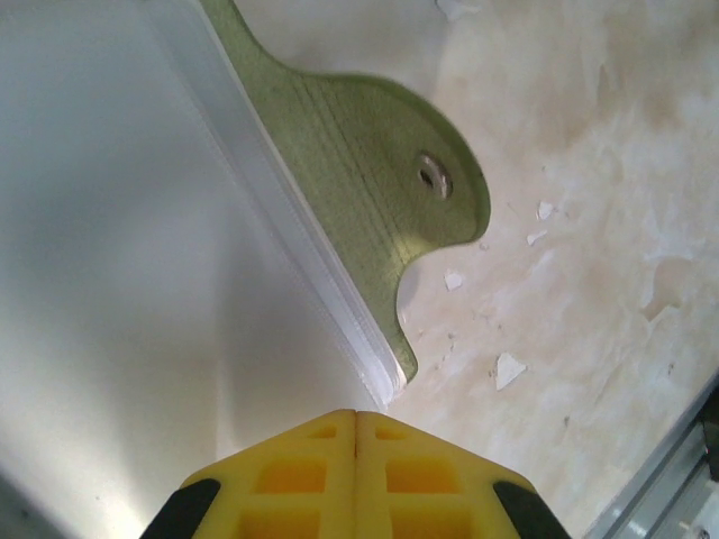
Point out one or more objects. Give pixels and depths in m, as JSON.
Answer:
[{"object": "shiny metal snap", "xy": [435, 176], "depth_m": 0.112}, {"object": "card holder", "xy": [360, 146], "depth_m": 0.104}]

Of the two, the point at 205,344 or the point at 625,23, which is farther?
the point at 625,23

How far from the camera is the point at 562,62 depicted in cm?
15.0

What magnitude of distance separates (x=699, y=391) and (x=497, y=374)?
0.16 meters

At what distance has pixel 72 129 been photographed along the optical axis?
0.08 metres

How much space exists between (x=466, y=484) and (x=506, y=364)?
0.312 feet

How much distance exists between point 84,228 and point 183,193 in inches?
0.76

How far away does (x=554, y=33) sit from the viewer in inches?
5.76

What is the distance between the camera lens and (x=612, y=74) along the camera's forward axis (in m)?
0.17

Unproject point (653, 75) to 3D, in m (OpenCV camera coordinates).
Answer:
(0.123, -0.081, 0.178)

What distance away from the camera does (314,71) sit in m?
0.10

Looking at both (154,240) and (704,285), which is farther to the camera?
(704,285)

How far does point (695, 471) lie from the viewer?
240mm

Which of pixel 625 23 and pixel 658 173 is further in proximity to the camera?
pixel 658 173

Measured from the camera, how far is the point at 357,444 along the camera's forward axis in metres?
0.07

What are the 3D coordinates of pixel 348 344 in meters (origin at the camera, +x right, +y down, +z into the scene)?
(-0.001, 0.018, 0.111)

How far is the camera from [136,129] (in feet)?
0.28

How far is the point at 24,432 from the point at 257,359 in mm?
45
